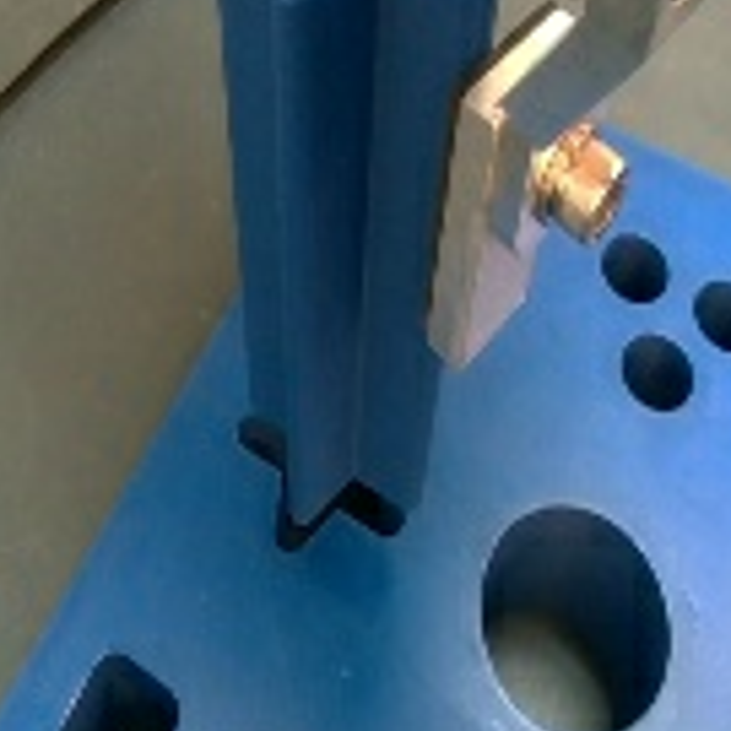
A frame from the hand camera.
Operator: How far back from the lens is the point at x=365, y=94? No need to be exact. Don't use digits.
Robot: Twelve centimetres
Operator: Along the viewing direction, how far away is the point at x=565, y=165? No need to be exact. Don't use digits.
Robot: Eleven centimetres
Operator: What's the depth of the point at x=289, y=522 in this frame? No need to be exact. Don't use digits.
Robot: Twenty-two centimetres
Operator: Which is further into the scene, the point at x=230, y=268 or the point at x=40, y=619?
Robot: The point at x=230, y=268
Operator: Please give distance of the point at x=40, y=619 from the point at x=565, y=165. No need to be exact. Don't use digits.
Robot: Twenty centimetres
Operator: For my depth test, please say which of the point at x=397, y=2 and the point at x=186, y=295 is the farther object.
Robot: The point at x=186, y=295
